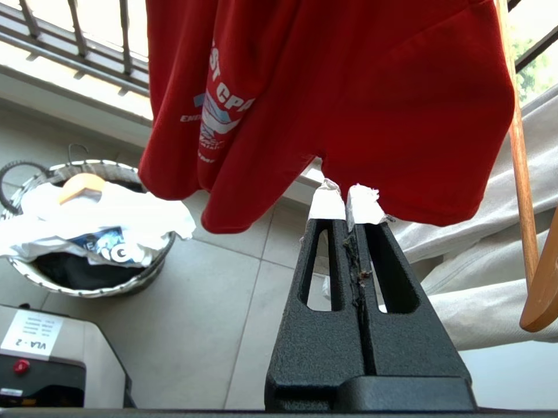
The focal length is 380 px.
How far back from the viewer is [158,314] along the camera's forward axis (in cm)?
117.5

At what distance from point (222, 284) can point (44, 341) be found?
49.5 cm

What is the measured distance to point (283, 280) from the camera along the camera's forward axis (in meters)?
1.27

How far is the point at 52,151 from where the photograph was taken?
49.53 inches

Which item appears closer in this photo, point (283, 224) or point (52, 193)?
point (52, 193)

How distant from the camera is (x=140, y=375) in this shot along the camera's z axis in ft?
3.64

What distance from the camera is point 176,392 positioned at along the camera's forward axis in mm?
1114

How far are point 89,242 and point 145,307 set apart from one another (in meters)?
0.35

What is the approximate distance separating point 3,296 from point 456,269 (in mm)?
1188

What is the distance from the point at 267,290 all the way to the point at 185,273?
0.888 feet

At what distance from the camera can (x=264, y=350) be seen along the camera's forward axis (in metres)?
1.20

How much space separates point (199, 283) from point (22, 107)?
0.77m

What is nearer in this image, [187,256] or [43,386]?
[43,386]

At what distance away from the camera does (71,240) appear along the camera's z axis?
0.90 metres

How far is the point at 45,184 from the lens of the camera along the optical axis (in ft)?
3.16

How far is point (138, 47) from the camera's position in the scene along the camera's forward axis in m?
1.05

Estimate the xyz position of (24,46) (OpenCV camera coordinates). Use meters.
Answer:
(-0.688, -0.443, 1.072)

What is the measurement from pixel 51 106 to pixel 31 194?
1.226ft

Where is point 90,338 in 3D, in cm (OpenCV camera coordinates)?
(-44.5, 30.9, 92.3)

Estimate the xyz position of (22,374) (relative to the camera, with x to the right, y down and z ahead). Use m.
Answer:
(-0.564, 0.365, 0.868)
